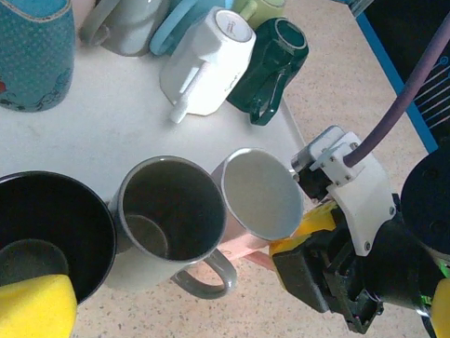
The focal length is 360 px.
### If the image is given a quarter turn clockwise, would the grey mug located at 165,221 end up above or below the pink mug located at 261,191?
A) below B) above
B

### To protect a centred gripper from the black mug located at 29,239, on which side should a bumper pad go, right or left?
A) right B) left
B

### Which way in the image would the black mug located at 29,239 need to slide to cover the dark green mug located at 271,67, left or right?
A) left B) right
B

### If this image were a map with north pointing down, which of the white mug located at 210,62 or the pink mug located at 261,191 would lie further north?
A) the pink mug B) the white mug
A

